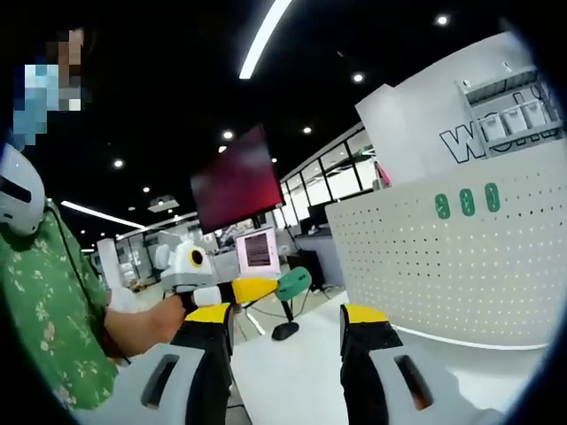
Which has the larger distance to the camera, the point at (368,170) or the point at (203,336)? The point at (368,170)
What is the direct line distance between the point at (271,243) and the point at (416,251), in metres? 0.648 meters
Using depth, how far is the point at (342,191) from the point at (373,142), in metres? 1.944 meters
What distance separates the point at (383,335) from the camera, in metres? 0.062 meters
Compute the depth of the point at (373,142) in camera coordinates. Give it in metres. 2.482 meters
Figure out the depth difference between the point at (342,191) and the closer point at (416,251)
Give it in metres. 4.047 meters
